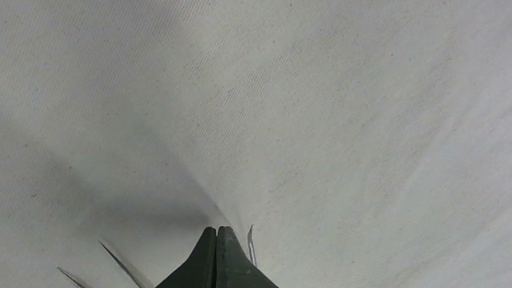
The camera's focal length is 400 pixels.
(1) Does the cloth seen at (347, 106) appear on the right-hand side relative to the gripper?
Solution: yep
(2) What forward distance along the gripper's axis separates the fingertips from the cloth?
Solution: about 38 millimetres
